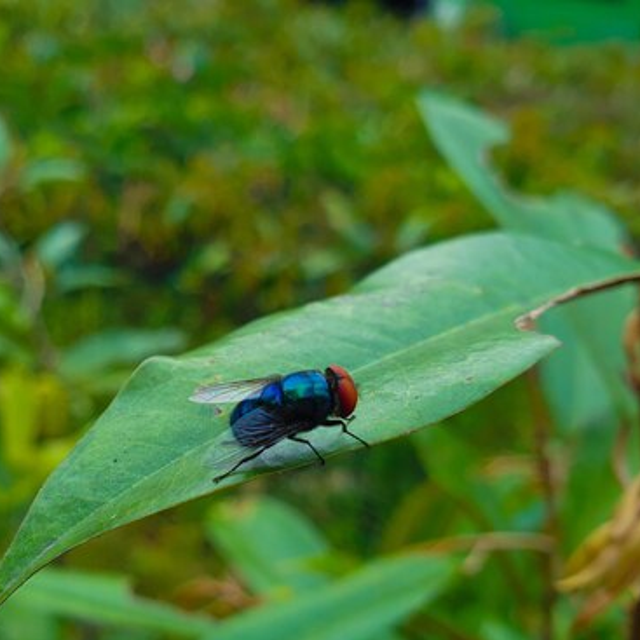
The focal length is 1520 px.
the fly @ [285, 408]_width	0.005 m
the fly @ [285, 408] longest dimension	0.012 m
